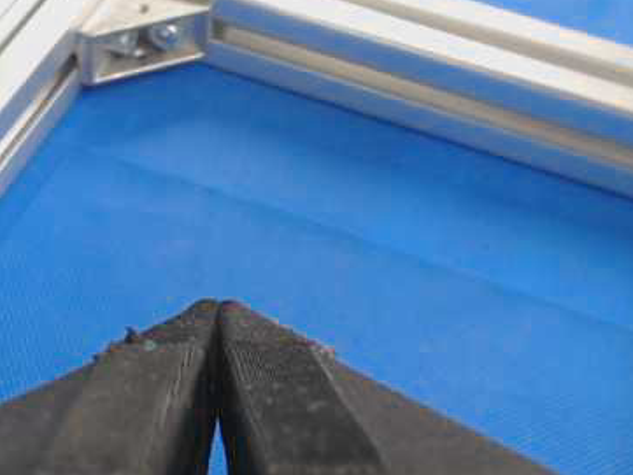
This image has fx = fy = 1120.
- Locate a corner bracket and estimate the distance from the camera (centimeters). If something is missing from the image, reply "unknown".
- 144,37, 33.1 cm
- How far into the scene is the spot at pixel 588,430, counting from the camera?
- I'd estimate 27.9 cm.
